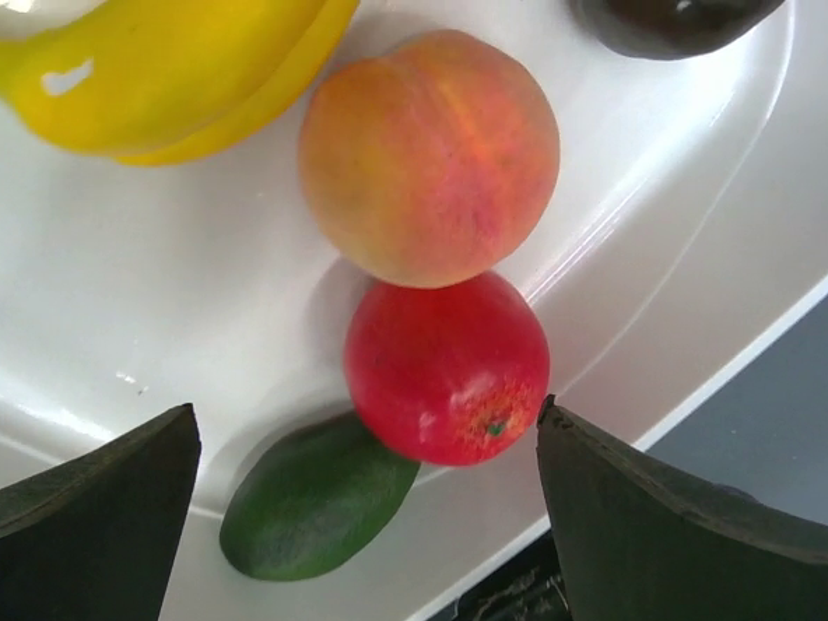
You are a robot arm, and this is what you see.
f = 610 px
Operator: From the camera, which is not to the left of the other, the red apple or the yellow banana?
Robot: the red apple
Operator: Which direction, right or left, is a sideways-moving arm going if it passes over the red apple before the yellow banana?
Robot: left
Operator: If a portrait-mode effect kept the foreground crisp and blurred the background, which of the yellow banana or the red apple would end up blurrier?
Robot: the red apple
